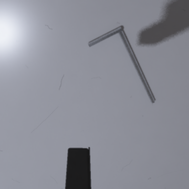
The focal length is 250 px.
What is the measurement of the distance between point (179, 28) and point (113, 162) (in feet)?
0.49

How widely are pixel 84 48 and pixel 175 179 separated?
184 mm

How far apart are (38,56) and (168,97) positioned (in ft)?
0.39

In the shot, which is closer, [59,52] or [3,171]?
[59,52]

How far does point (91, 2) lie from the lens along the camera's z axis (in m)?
0.18

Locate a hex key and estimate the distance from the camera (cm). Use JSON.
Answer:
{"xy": [130, 55], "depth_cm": 19.5}

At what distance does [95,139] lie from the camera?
246 millimetres

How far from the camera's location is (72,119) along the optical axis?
232mm

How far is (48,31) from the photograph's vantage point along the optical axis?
0.19 meters

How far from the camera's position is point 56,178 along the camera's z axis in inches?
10.86

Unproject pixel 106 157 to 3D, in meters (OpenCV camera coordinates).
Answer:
(0.013, 0.066, 0.259)

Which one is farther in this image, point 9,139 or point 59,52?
point 9,139

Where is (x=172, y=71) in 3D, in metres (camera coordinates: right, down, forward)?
(0.064, -0.019, 0.208)

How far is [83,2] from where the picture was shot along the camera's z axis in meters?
0.18

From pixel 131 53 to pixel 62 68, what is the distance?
57mm

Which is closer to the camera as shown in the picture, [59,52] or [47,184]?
[59,52]

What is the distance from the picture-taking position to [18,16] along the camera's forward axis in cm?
18.0

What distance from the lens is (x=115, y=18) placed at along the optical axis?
0.18 meters
